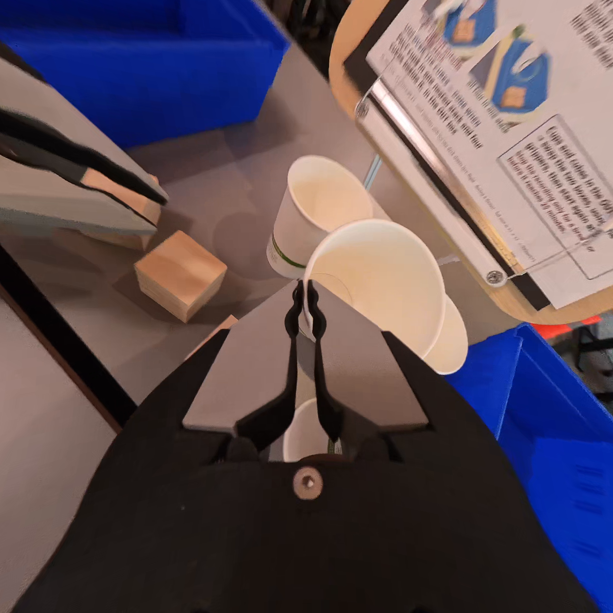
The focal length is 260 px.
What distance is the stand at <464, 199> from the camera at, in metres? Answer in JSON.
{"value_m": 0.231}

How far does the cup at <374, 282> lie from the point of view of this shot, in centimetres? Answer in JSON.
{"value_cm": 18.7}

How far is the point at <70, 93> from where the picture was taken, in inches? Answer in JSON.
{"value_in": 8.0}

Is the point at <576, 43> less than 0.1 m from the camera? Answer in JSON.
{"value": false}

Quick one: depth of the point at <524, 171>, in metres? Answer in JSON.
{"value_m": 0.208}

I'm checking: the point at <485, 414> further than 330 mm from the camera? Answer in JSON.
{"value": false}

